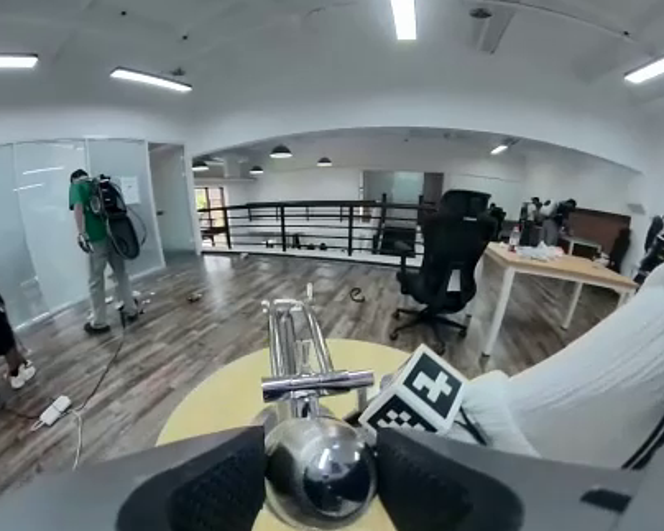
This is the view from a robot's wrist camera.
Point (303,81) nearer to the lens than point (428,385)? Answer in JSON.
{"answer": false}

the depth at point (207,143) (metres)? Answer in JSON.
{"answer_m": 4.47}

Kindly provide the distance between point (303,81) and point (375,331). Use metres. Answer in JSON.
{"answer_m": 3.99}

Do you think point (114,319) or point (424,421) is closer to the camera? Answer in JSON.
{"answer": "point (424,421)"}

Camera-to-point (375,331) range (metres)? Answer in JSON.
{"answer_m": 2.09}

